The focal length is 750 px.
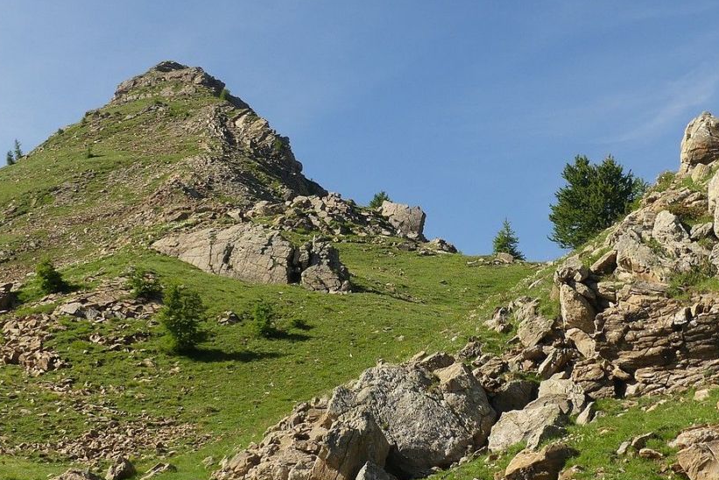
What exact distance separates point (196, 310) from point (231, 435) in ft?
67.1

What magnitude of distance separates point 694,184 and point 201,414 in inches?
1233

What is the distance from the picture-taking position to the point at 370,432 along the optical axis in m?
28.7

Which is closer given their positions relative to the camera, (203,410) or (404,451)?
(404,451)

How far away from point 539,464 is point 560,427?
12.3ft

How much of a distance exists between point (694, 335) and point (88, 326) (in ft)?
144

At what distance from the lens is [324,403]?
36041 millimetres

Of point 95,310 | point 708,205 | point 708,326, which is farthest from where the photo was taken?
point 95,310

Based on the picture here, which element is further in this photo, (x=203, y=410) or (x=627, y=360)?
(x=203, y=410)

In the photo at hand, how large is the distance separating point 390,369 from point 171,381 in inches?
910

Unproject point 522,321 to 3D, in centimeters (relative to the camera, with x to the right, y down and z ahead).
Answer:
(762, 383, 3483)

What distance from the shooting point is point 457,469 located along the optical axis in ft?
89.4

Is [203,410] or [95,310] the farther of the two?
[95,310]

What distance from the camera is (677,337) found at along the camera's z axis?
29.0 meters

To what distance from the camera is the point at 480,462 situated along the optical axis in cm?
2682

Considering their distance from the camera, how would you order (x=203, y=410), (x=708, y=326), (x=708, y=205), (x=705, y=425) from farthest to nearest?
(x=203, y=410) > (x=708, y=205) > (x=708, y=326) > (x=705, y=425)

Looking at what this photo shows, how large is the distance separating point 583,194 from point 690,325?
4240 centimetres

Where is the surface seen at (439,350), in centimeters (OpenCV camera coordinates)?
(400, 554, 3755)

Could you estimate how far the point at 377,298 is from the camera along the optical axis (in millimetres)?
71611

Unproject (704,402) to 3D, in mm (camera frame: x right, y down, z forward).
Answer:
(11907, 5613, 25430)

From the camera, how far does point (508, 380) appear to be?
3184cm

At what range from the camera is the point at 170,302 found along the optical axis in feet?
183

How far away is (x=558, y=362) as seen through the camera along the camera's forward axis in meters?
31.2
